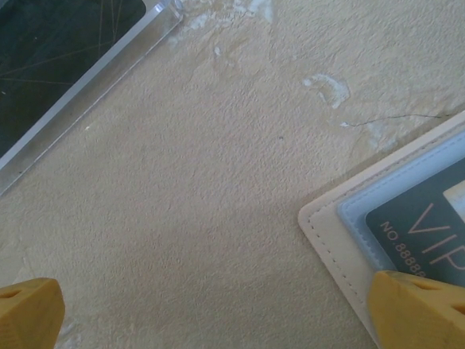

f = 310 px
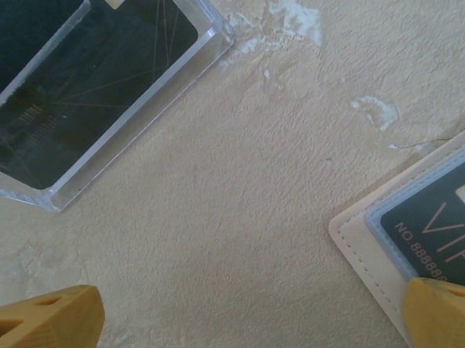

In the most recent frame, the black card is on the right.
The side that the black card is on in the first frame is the right.
